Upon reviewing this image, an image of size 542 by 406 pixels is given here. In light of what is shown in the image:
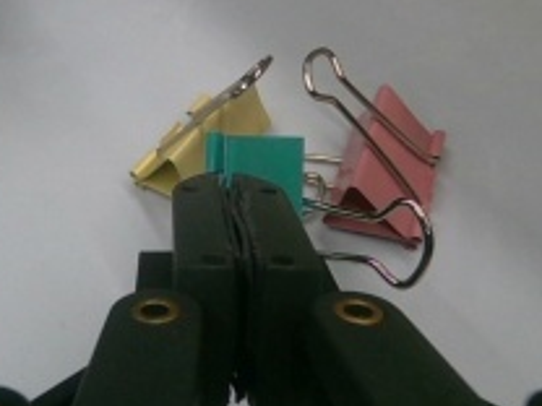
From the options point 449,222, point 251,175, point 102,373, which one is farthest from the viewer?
point 449,222

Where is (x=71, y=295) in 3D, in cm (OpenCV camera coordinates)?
(-5.7, 2.7, 15.5)

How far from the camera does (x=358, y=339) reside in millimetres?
69

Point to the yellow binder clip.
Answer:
(201, 136)

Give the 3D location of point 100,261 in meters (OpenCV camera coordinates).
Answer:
(-0.051, 0.017, 0.162)

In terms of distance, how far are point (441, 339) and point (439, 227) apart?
3.4 centimetres

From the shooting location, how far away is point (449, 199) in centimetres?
17.7

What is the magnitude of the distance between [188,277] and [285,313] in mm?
14

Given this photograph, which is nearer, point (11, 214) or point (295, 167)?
point (295, 167)

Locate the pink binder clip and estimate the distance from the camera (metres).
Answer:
[389, 162], 0.161 metres

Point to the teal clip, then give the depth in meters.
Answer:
(256, 162), 0.131 meters

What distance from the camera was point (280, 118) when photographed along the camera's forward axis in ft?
0.662

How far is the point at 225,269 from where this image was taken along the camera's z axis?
7.9cm

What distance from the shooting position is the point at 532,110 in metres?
0.202

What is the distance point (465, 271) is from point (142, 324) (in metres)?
0.114

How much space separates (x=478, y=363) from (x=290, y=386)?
3.21 inches

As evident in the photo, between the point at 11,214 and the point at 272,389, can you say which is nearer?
the point at 272,389

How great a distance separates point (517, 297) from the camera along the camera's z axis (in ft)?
0.515

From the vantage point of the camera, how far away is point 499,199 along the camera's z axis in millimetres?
177

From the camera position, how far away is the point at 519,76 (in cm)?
21.2
